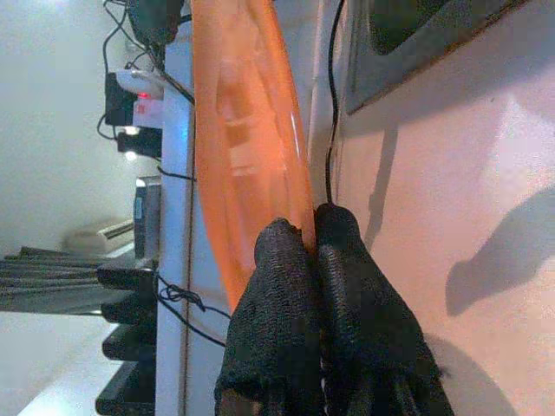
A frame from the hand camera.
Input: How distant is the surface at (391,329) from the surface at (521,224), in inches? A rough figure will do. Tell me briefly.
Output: Estimated: 3 in.
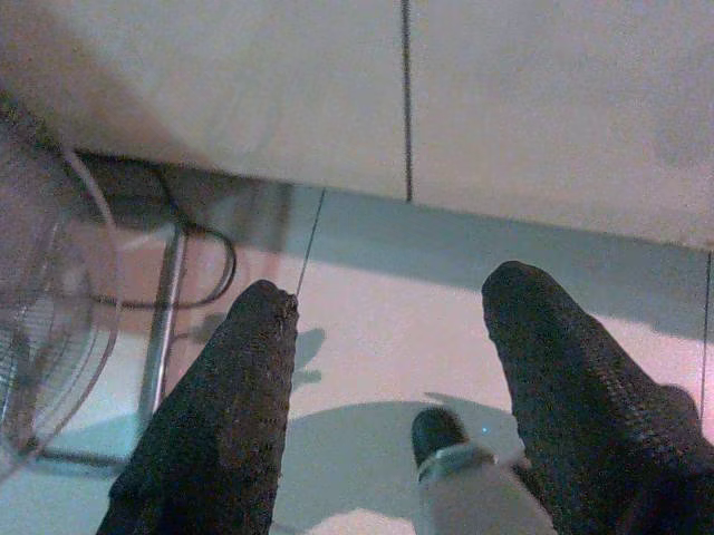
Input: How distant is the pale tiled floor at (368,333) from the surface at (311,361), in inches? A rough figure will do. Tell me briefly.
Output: Estimated: 4 in.
